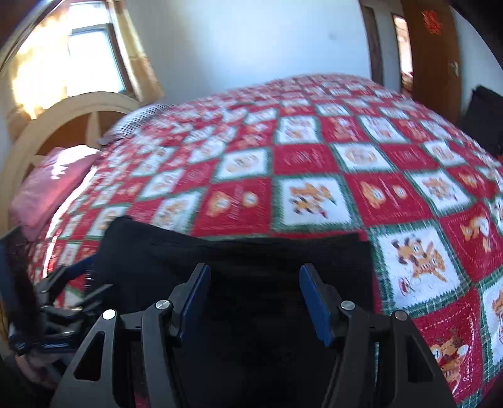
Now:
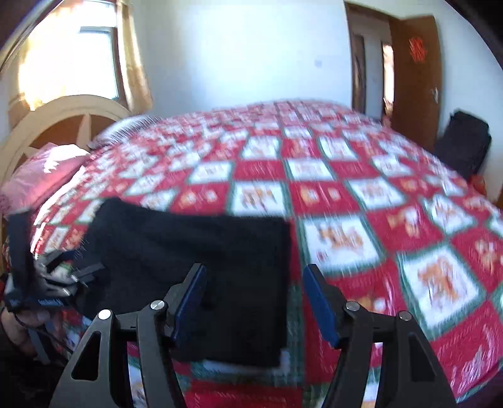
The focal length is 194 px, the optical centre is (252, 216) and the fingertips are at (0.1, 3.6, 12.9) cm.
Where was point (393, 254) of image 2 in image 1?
[475, 280]
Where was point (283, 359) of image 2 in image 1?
out of view
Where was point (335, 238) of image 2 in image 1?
[415, 258]
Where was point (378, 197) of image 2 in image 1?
[445, 197]
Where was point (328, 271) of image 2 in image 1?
[412, 306]
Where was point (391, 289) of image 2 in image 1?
[474, 329]
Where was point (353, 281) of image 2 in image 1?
[437, 319]
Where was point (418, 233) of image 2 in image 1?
[491, 247]
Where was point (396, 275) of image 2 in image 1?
[478, 309]
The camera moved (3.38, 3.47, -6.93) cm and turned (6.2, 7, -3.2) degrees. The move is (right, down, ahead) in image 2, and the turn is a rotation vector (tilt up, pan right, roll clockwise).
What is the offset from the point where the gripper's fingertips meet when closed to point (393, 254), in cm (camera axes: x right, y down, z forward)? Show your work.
In image 1: (475, 280)
Lens distortion: too large to triangulate
Depth by eye: about 15.6 cm
Right of the camera: about 14.2 cm
Down from the camera: about 3.9 cm
Offset = (right, down, depth) - fingertips = (14.2, 3.9, 15.6) - (0.1, 3.6, 12.9) = (14.1, 0.3, 2.7) cm
If I closed now, would that point be between the fingertips? no
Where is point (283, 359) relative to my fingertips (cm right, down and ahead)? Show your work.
In image 1: out of view, so can't triangulate
Depth by eye: about 11.6 cm
Right of the camera: about 2.3 cm
Down from the camera: about 10.9 cm
Offset = (right, down, depth) - fingertips = (2.3, 10.9, 11.6) - (0.1, 3.6, 12.9) = (2.2, 7.3, -1.3) cm
If I closed now, would that point be between the fingertips? no
